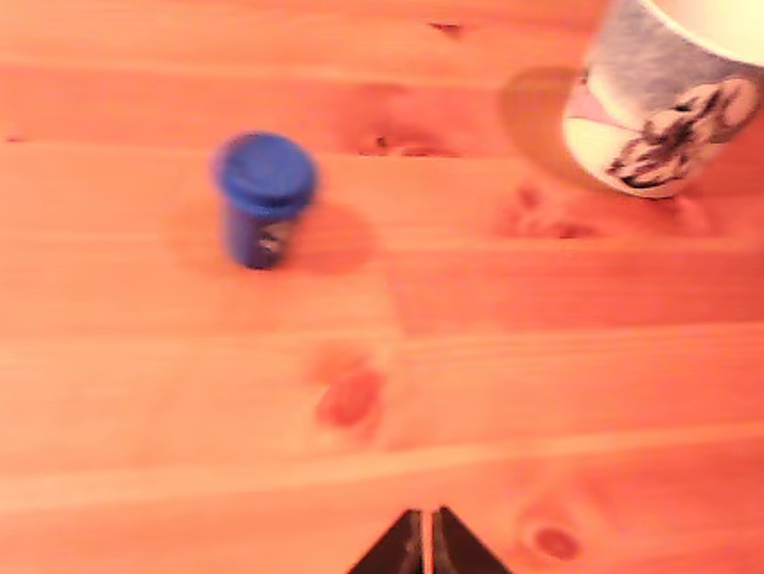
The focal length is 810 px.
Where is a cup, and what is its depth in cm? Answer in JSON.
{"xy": [644, 115], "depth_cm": 33.9}
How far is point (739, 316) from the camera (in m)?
0.35
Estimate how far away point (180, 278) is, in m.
0.29
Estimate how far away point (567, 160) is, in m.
0.38
